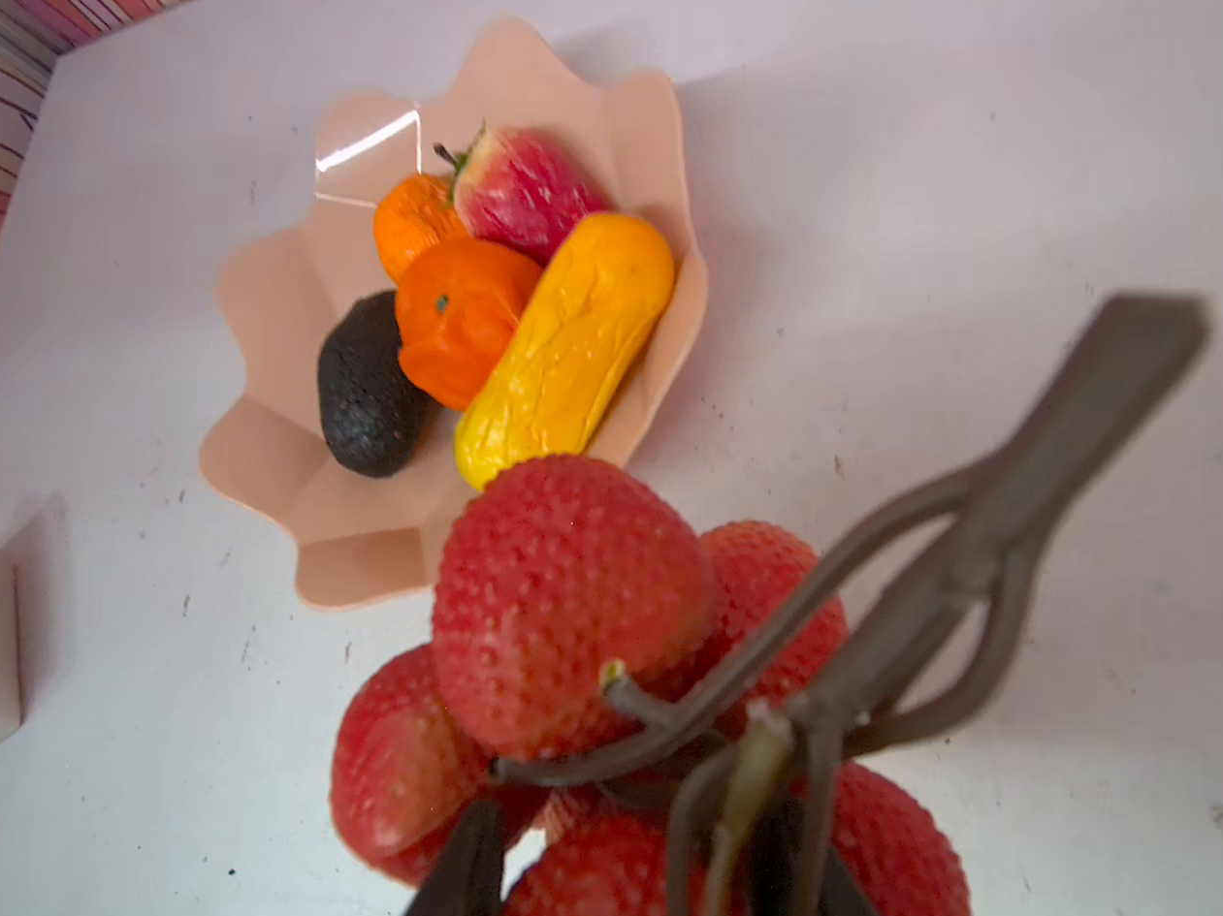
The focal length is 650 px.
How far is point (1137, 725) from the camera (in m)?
0.209
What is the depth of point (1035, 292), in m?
0.254
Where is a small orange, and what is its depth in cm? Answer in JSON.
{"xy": [413, 220], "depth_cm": 30.4}
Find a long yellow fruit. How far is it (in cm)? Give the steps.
Pixel: (600, 298)
Endpoints: (516, 329), (617, 387)
Span in pixels = √((617 - 516)² + (387 - 329)²) = 116 px
Actual span ≈ 4.3 cm
Depth = focal length · actual span / span in pixels = 650 · 4.3 / 116 = 24.1 cm
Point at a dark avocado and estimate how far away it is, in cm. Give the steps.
Pixel: (374, 410)
Endpoints: (344, 318), (396, 472)
Span in pixels = √((396 - 344)² + (472 - 318)²) = 163 px
Actual span ≈ 7.0 cm
Depth = focal length · actual span / span in pixels = 650 · 7.0 / 163 = 27.9 cm
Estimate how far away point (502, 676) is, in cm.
7.8
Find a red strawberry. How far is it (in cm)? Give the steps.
Pixel: (575, 580)
Endpoints: (438, 582), (700, 642)
Span in pixels = √((700 - 438)² + (642 - 582)²) = 269 px
Actual span ≈ 3.5 cm
Depth = focal length · actual span / span in pixels = 650 · 3.5 / 269 = 8.5 cm
